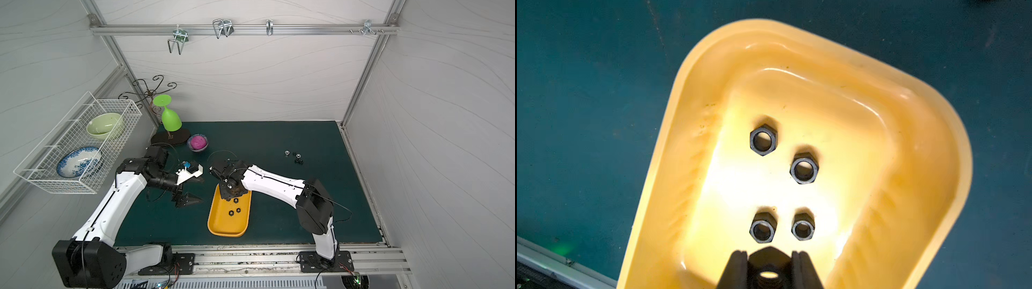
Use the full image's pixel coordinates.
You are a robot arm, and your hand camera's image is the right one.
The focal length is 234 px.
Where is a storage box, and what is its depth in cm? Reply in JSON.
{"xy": [668, 153], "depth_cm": 15.0}
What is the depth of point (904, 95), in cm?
12.9
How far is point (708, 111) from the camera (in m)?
0.182
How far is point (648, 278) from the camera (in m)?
0.187
